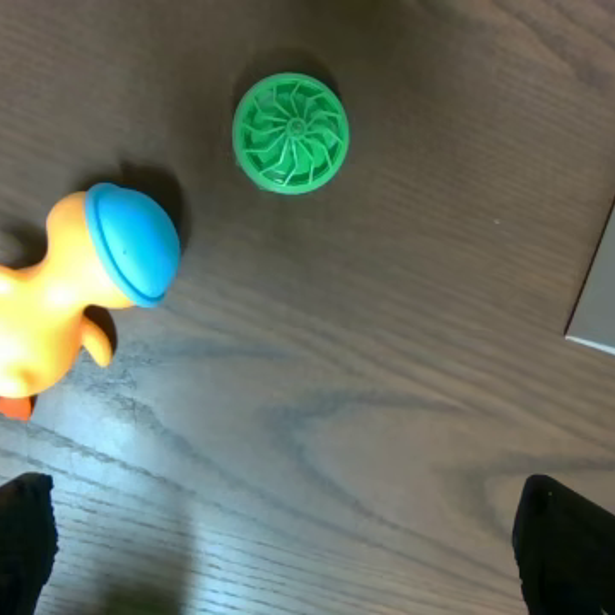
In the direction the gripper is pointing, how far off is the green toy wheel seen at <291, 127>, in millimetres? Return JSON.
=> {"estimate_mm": 178}
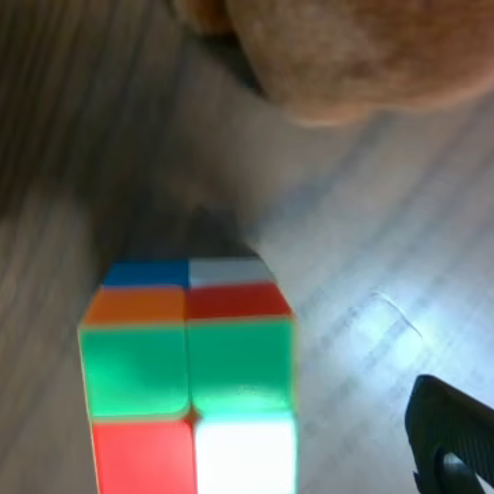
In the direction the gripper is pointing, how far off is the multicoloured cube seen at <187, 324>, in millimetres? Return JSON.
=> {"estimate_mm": 11}
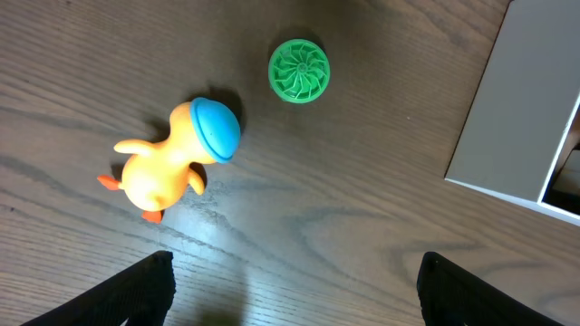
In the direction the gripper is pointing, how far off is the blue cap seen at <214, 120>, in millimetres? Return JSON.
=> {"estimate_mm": 137}
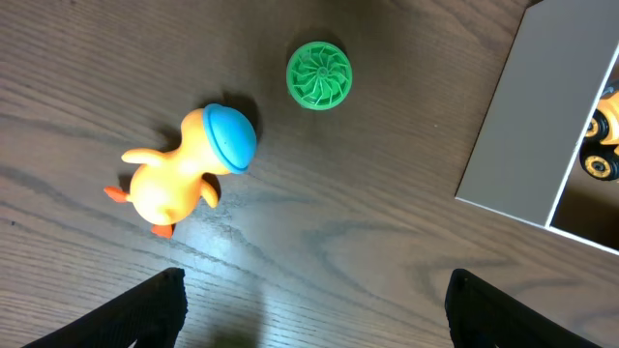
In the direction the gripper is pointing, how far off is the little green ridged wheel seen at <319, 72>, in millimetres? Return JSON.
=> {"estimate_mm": 177}
